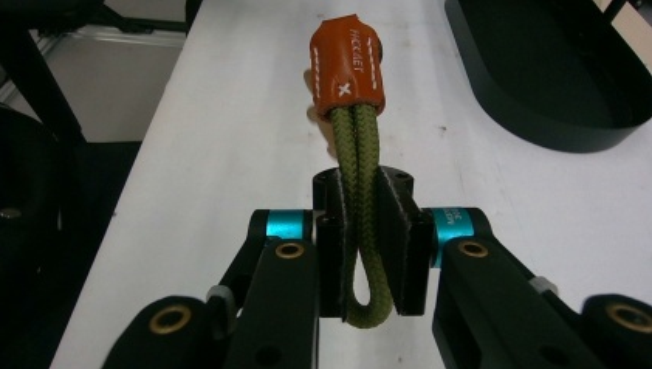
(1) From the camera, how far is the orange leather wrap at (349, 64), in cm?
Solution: 9.0 cm.
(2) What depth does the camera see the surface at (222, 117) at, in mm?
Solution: It's roughly 297 mm from the lens.
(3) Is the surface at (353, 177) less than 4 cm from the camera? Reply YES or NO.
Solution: NO
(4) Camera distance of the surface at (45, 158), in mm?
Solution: Roughly 394 mm from the viewpoint.
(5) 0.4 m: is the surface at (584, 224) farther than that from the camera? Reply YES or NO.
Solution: NO
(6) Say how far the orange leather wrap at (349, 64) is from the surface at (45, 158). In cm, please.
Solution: About 45.4 cm, straight-line.
